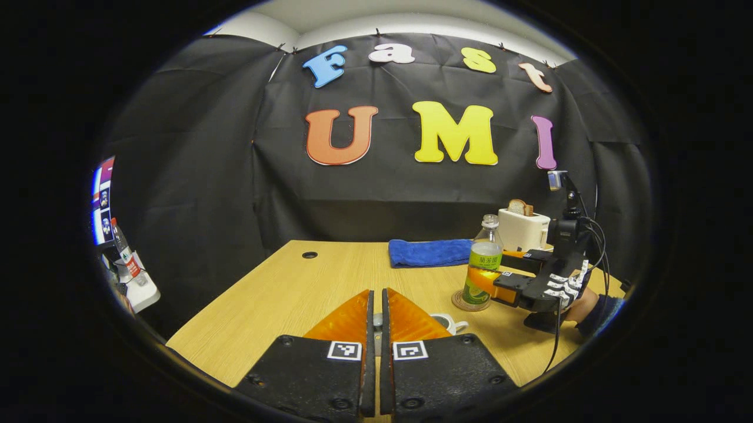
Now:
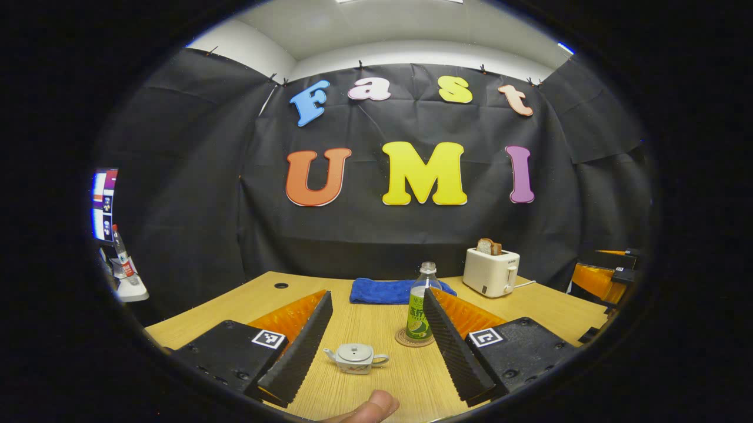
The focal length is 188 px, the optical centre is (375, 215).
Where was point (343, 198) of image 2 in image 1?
[372, 156]
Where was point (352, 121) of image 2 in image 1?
[375, 82]
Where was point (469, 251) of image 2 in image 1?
[501, 212]
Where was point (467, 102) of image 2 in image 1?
[492, 72]
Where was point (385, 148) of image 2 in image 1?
[415, 106]
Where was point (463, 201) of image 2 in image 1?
[494, 161]
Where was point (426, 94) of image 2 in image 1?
[451, 61]
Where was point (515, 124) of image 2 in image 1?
[537, 98]
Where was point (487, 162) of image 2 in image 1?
[514, 128]
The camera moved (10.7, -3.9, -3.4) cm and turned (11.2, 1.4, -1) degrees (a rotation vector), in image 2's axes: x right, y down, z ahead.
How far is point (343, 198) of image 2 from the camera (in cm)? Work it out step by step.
Same point in image 1: (372, 156)
Lens distortion: too large to triangulate
Depth ≈ 74.7 cm
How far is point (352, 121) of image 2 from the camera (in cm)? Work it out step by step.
Same point in image 1: (375, 82)
Lens distortion: too large to triangulate
Depth ≈ 79.7 cm
